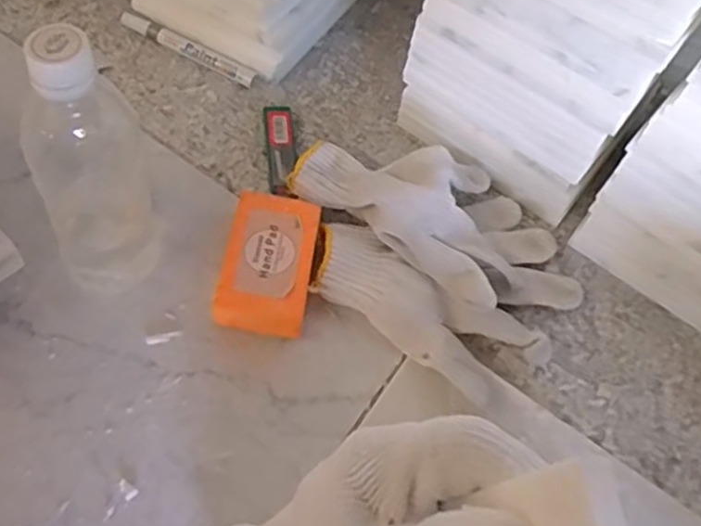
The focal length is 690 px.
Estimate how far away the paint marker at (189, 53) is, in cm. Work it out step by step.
Edges: (121, 15), (253, 81)
Real size across the view: about 13.5 cm
Apparent size = sqrt((253 - 121)^2 + (81 - 15)^2) = 148 px
Distance from the camera = focal length * real size / apparent size = 690 * 13.5 / 148 = 62.9 cm
